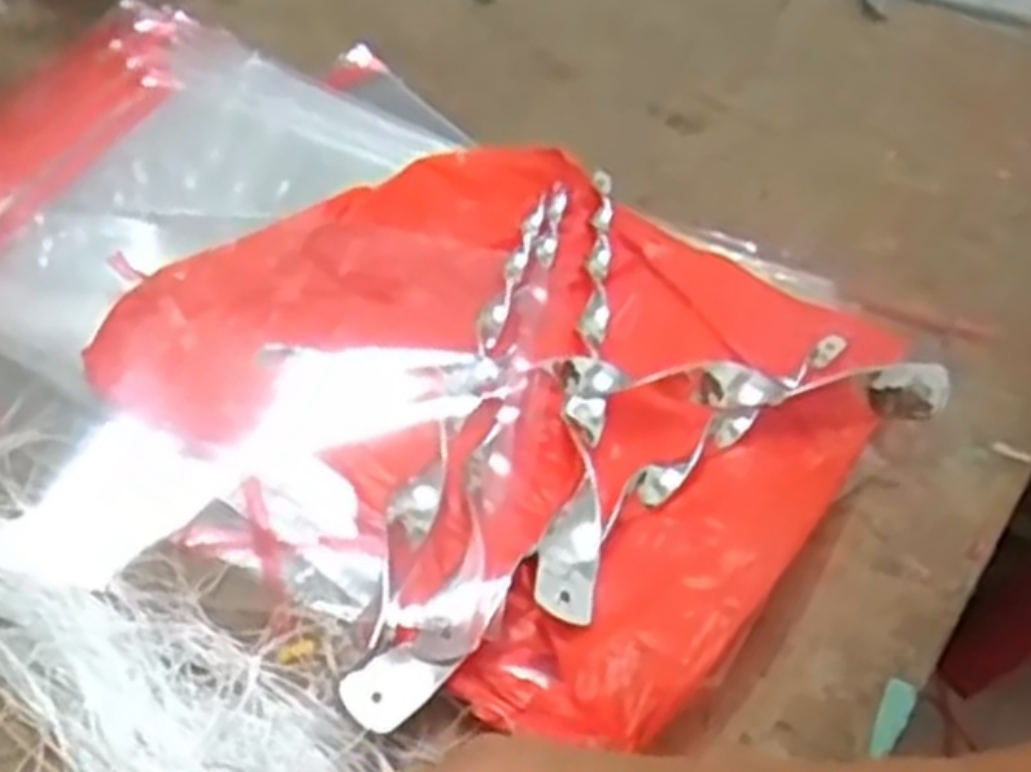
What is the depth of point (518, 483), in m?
0.516
